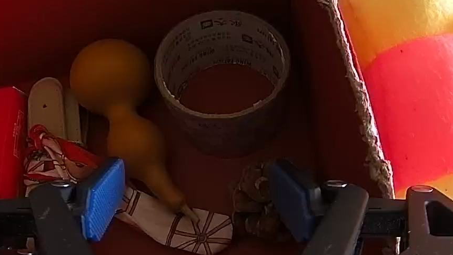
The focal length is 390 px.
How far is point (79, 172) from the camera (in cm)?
22.9
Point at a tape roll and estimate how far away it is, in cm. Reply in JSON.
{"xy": [224, 37], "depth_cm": 27.8}
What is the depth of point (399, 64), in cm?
18.1
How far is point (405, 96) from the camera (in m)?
0.170
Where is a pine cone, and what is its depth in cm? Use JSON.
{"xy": [254, 213], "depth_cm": 21.4}
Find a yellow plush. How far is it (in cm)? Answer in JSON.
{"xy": [429, 53], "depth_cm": 17.0}
